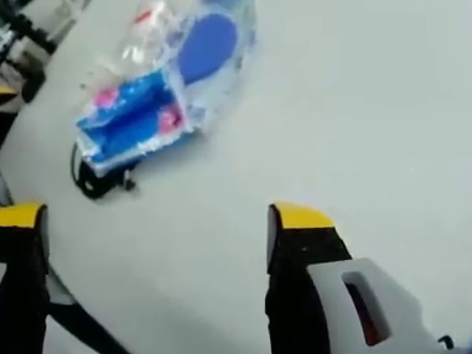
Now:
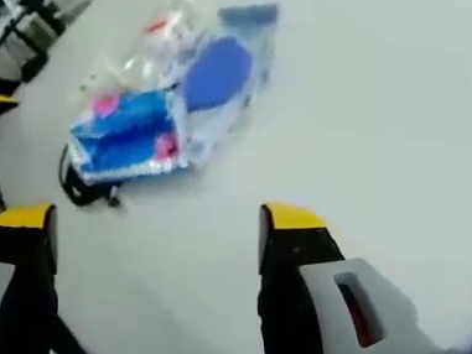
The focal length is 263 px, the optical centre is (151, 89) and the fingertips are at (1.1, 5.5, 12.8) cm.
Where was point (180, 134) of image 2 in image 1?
[181, 103]
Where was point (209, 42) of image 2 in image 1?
[195, 22]
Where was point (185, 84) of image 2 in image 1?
[178, 61]
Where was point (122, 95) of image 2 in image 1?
[120, 85]
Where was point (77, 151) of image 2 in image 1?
[85, 144]
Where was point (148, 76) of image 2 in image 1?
[142, 62]
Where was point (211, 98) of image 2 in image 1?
[205, 68]
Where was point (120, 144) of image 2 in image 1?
[126, 126]
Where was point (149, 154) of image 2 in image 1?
[154, 129]
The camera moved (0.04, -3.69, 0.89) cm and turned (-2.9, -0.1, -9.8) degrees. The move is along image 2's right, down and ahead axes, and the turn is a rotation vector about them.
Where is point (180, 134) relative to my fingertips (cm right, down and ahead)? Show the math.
Same point in image 1: (181, 103)
Lens distortion: small
Without the rotation = (181, 103) rotated by (2.9, 0.1, 9.8) degrees = (180, 95)
Parallax in y = 95 - 134 = -39 px
Pixels from centre = 95 - 89 = 6 px
Depth = (focal length * move down - pixels from centre * move ahead) / parallax = (263 * (-3.69) - 6 * 0.89) / (-39) = (-970.47 - 5.34) / (-39) = -975.81 / (-39) = 25.0 cm
Right of the camera = (x - centre x) * depth / focal length = (180 - 151) * 25.0 / 263 = 2.8 cm
Down from the camera = (y - centre y) * depth / focal length = (134 - 89) * 25.0 / 263 = 4.3 cm
Offset = (right, down, depth) - fingertips = (2.8, 4.3, 25.0) - (1.1, 5.5, 12.8) = (1.7, -1.2, 12.2) cm
Between the fingers? no
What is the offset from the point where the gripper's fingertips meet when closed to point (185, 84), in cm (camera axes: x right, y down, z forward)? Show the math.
Same point in image 1: (178, 61)
Lens distortion: small
Without the rotation = (178, 61) rotated by (2.9, 0.1, 9.8) degrees = (184, 53)
Parallax in y = 53 - 84 = -31 px
Pixels from centre = 53 - 89 = -36 px
Depth = (focal length * move down - pixels from centre * move ahead) / parallax = (263 * (-3.69) - (-36) * 0.89) / (-31) = (-970.47 - (-32.04)) / (-31) = -938.43 / (-31) = 30.3 cm
Right of the camera = (x - centre x) * depth / focal length = (185 - 151) * 30.3 / 263 = 3.9 cm
Down from the camera = (y - centre y) * depth / focal length = (84 - 89) * 30.3 / 263 = -0.6 cm
Offset = (right, down, depth) - fingertips = (3.9, -0.6, 30.3) - (1.1, 5.5, 12.8) = (2.8, -6.1, 17.5) cm
Between the fingers? no
